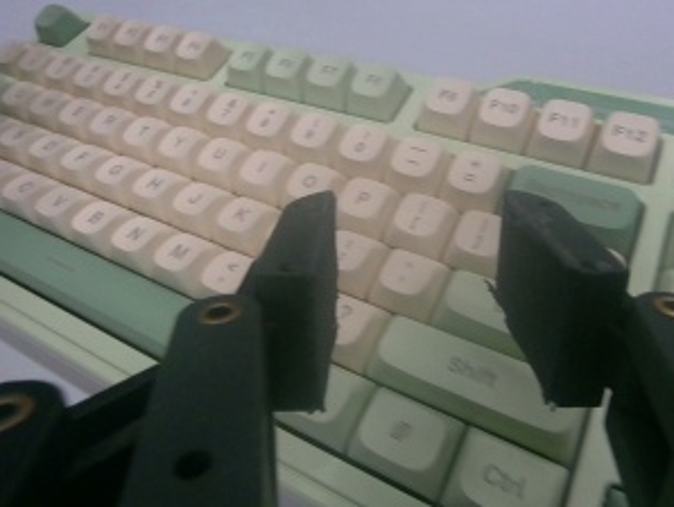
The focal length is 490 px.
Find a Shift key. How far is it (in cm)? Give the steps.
Pixel: (462, 376)
Opposite edges: (380, 341), (581, 430)
Apparent size = sqrt((581 - 380)^2 + (430 - 341)^2) = 220 px
Physical size ≈ 4.8 cm
Depth = focal length * physical size / apparent size = 490 * 4.8 / 220 = 10.7 cm
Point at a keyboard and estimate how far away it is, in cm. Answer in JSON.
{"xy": [107, 175], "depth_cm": 17.1}
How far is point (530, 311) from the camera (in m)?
0.088
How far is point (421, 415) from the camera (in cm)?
11.0
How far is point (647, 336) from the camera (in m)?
0.067
